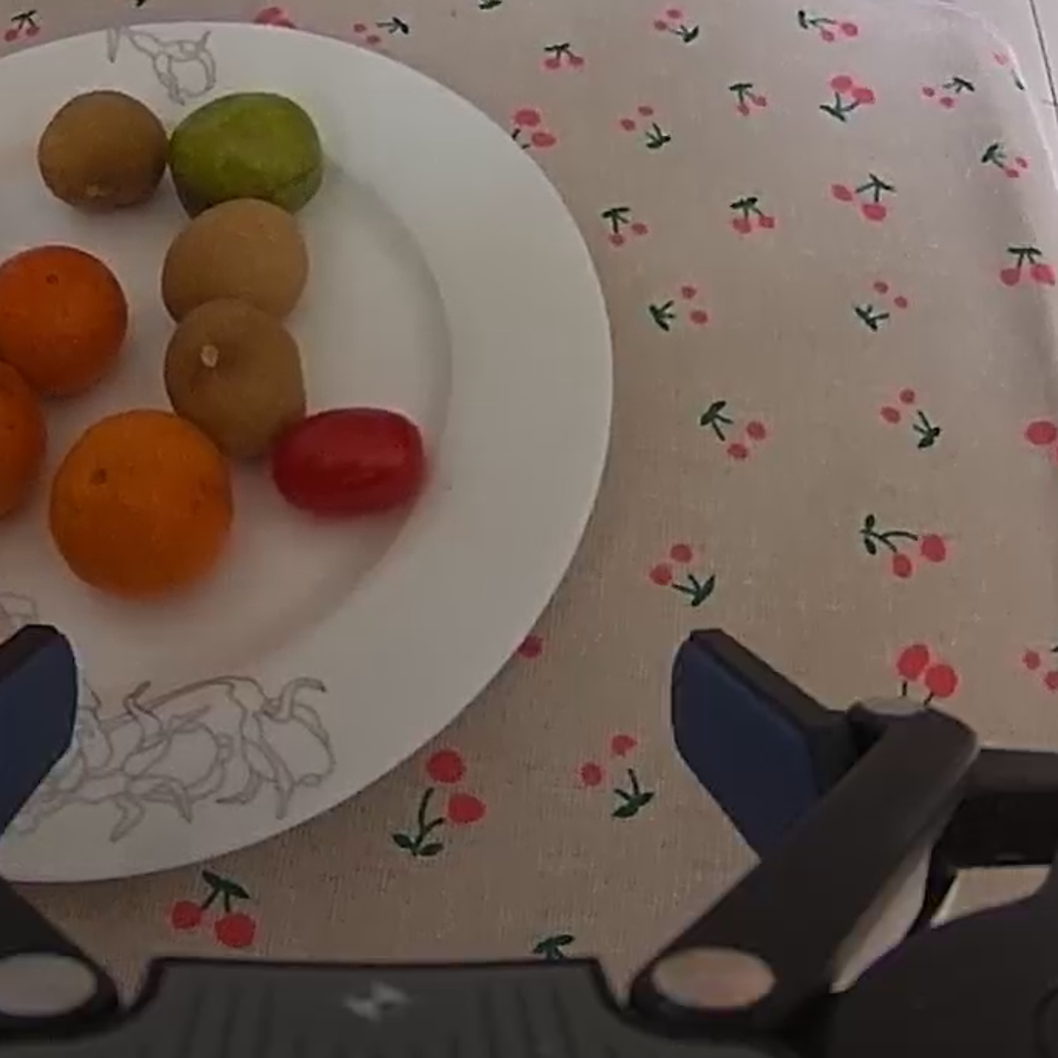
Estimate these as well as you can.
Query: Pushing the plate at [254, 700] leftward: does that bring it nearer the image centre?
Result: No
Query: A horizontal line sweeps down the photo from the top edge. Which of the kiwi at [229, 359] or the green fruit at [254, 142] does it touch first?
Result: The green fruit
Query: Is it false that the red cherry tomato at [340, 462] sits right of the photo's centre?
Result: Yes
